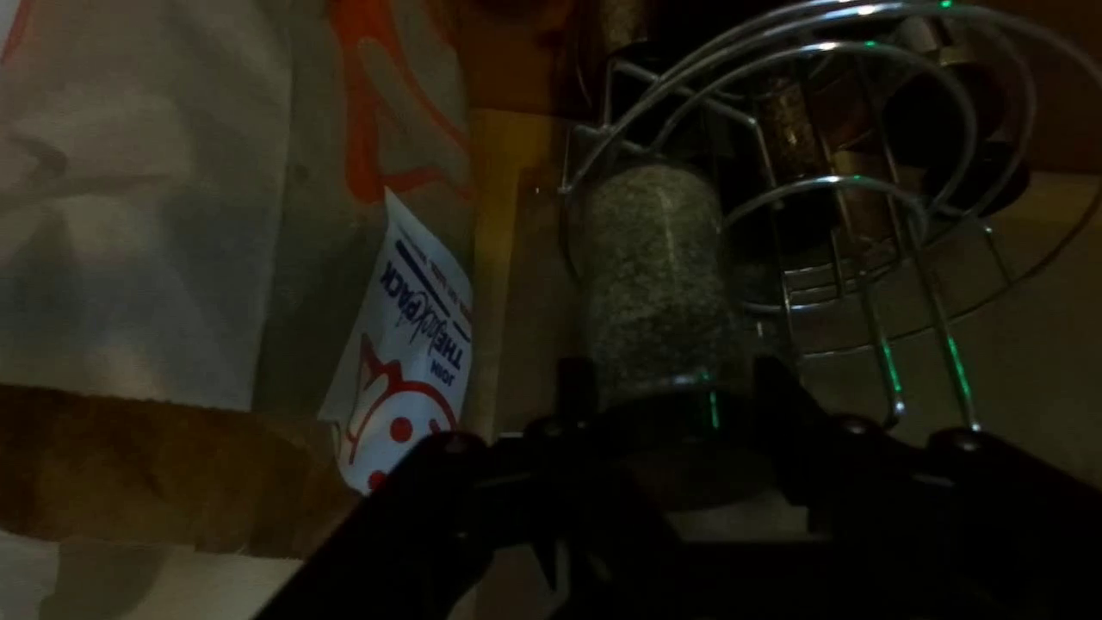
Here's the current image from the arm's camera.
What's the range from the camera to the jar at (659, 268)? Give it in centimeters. The jar at (659, 268) sits about 16.2 cm away.
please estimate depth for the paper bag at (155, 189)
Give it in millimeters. I'd say 131 mm.
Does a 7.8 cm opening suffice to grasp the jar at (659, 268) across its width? Yes.
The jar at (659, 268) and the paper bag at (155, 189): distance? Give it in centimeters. That's roughly 11.5 cm.
